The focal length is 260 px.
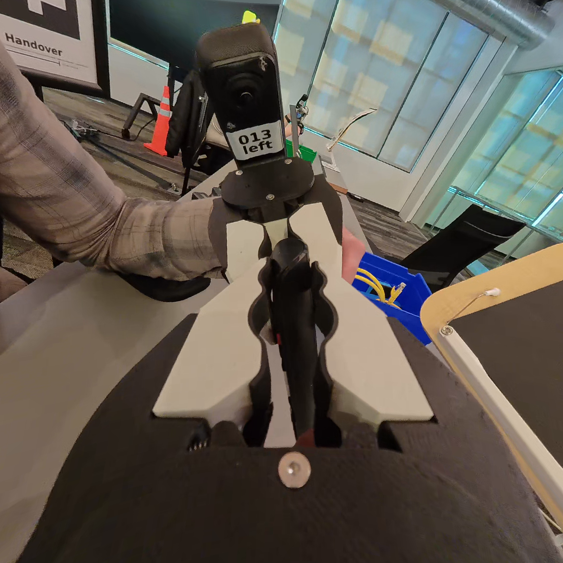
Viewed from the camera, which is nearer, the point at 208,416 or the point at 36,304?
the point at 208,416

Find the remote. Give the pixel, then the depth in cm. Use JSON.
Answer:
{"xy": [295, 331], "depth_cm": 13.6}

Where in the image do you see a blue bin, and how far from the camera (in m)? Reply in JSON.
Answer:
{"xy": [417, 291], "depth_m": 0.604}

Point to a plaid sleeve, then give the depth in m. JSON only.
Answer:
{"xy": [98, 219], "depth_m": 0.357}

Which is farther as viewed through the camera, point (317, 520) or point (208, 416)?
point (208, 416)

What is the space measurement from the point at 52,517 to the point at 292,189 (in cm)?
19.0

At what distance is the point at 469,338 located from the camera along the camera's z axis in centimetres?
28.3

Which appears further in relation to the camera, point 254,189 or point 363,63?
point 363,63

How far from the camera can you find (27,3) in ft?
1.603

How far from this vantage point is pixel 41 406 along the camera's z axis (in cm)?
27.1

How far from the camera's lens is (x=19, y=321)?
1.100 ft

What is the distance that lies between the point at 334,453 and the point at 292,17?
541.5cm

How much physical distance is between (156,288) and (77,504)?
0.416 meters

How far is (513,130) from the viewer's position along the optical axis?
4.201 meters

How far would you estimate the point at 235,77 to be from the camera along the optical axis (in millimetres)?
151

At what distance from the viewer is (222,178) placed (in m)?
1.183

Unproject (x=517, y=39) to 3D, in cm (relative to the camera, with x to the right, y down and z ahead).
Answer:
(309.3, -316.1, 337.4)

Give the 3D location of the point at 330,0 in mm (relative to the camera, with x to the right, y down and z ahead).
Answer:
(696, -3923, 3758)

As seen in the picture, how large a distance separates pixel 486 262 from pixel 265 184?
5.524 m

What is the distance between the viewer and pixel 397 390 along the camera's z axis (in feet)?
0.219
